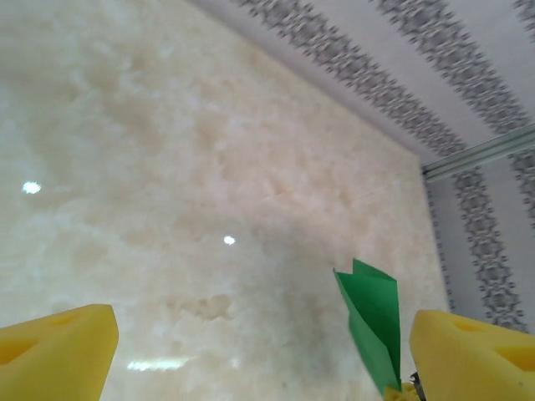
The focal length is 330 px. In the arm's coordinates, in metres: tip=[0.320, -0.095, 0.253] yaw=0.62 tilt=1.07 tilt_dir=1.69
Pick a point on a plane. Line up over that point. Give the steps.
Plane: pixel (376, 322)
Going straight down, the gripper lands at: (60, 338)
Gap right in the image ≈ 0.235 m
Gap up in the image ≈ 0.019 m
Image right, in the arm's axes = (cos(yaw), sin(yaw)) = (cos(0.62), sin(0.62)) = (0.814, 0.581)
Image up, in the arm's axes = (-sin(yaw), cos(yaw)) = (-0.581, 0.814)
Move = gap right × image right + gap up × image up = 0.235 × (0.814, 0.581) + 0.019 × (-0.581, 0.814) = (0.180, 0.152) m
Goal = tip + move = (0.320, -0.095) + (0.180, 0.152) = (0.500, 0.057) m
Distance to move = √(0.180² + 0.152²) = 0.236 m
Lined up before moving (within 0.02 m)? 0.236 ≥ 0.02, so no
